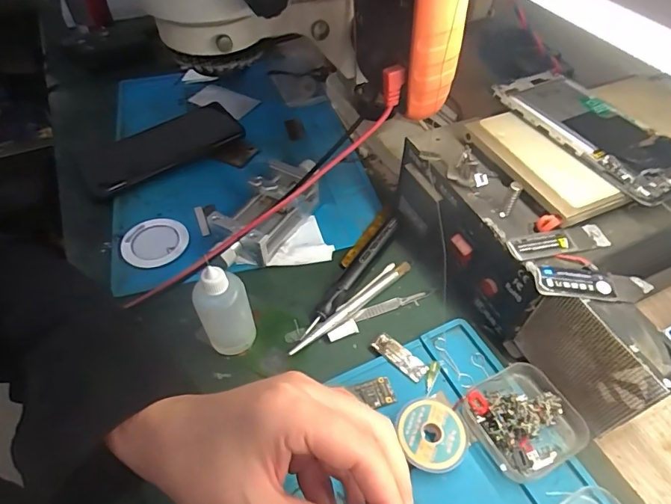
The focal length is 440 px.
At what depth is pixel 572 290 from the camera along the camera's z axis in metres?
0.26

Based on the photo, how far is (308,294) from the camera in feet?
1.21

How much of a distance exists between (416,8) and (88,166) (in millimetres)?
386

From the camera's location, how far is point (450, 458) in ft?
0.90

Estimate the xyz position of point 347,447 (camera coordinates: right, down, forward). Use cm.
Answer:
(0.6, 8.7, 19.8)

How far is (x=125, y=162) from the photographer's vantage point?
1.549ft

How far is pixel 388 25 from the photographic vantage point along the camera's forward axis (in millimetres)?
265

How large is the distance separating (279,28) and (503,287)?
10.61 inches

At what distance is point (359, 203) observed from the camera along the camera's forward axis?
44.3 centimetres

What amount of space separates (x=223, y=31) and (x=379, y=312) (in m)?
0.25

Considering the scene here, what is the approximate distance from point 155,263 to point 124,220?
67 millimetres

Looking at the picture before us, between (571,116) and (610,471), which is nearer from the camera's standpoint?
(610,471)

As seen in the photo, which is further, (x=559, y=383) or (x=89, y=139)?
(x=89, y=139)

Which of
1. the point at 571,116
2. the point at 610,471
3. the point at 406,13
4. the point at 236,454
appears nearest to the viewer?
the point at 236,454

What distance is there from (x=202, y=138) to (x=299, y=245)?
7.35 inches

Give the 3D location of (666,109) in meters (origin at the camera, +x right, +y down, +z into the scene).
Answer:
(0.276, -0.119, 0.370)

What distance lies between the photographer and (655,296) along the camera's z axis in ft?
1.21

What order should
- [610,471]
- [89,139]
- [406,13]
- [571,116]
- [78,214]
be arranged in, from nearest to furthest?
[406,13] → [610,471] → [571,116] → [78,214] → [89,139]

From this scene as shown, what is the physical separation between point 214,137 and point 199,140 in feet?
0.06

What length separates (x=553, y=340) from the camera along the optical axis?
0.961 feet

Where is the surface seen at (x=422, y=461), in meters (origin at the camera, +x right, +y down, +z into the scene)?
(0.054, 0.129, 0.273)

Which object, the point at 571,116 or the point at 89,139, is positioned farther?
the point at 89,139

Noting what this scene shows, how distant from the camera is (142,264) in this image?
1.256ft
